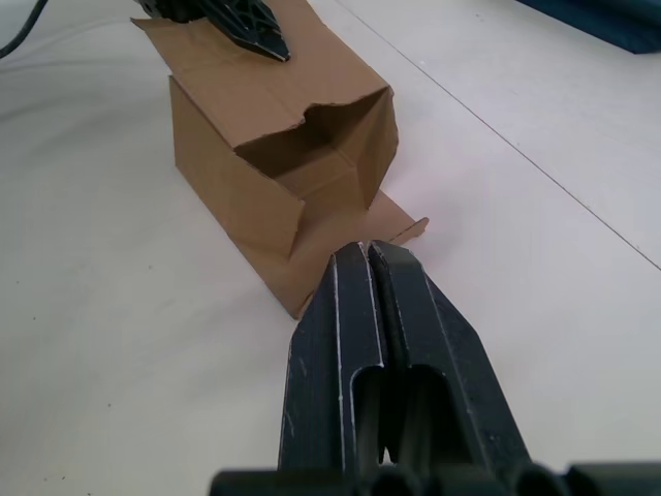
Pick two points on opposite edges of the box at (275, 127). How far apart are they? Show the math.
Real size ~ 13.3 cm
Endpoints: (191, 185), (367, 66)
Size in pixels = sqrt((367 - 191)**2 + (185 - 66)**2) = 212 px
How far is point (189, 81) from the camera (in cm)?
21.9
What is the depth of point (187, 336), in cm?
20.8
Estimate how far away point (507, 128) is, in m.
0.350
